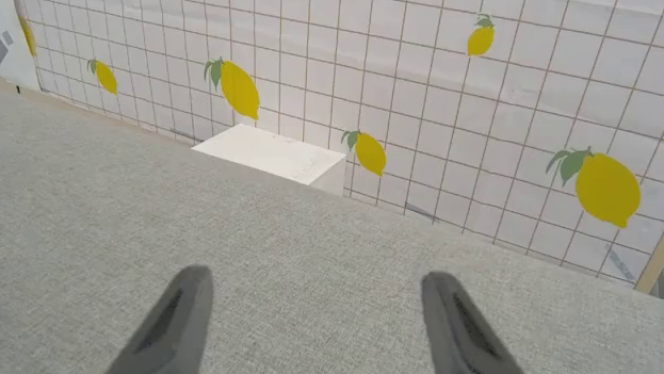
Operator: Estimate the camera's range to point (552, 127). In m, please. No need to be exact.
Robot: 0.71 m
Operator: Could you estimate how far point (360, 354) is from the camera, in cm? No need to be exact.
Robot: 19 cm
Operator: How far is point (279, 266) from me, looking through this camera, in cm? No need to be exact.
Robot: 24 cm
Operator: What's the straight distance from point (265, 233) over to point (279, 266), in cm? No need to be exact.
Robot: 3 cm
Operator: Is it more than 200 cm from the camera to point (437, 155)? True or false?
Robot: false
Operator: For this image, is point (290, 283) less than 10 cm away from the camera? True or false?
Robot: false
